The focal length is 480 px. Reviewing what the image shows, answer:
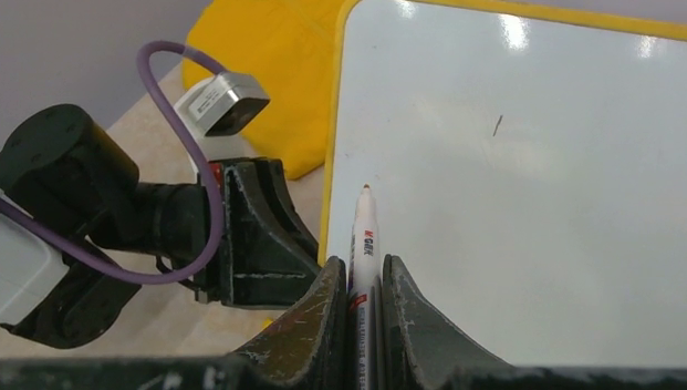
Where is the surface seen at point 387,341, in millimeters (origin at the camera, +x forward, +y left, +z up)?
(101, -10, -31)

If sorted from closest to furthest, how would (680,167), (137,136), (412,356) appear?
1. (412,356)
2. (680,167)
3. (137,136)

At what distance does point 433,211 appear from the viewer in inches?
10.73

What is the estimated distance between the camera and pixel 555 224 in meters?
0.232

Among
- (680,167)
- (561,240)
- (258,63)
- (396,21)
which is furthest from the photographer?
(258,63)

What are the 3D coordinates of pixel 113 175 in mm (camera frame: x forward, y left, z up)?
(332, 153, 13)

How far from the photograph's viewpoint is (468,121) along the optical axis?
0.810 ft

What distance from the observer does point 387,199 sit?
0.289 meters

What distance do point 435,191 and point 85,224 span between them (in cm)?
23.5

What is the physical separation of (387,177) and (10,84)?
0.531 m

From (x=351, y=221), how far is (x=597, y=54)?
0.170 metres

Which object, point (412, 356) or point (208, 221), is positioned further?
point (208, 221)

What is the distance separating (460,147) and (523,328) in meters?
0.106

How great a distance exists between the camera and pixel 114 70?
26.87 inches

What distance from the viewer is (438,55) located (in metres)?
0.247

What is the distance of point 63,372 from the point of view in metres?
0.035

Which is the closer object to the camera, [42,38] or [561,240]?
[561,240]

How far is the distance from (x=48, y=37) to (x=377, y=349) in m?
0.659

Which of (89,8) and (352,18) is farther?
(89,8)

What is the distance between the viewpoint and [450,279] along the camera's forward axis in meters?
0.277

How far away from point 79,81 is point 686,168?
68.8cm

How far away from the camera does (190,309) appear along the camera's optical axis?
0.456 metres

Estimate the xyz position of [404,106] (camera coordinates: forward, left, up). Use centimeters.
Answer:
(26.7, -3.5, 4.9)
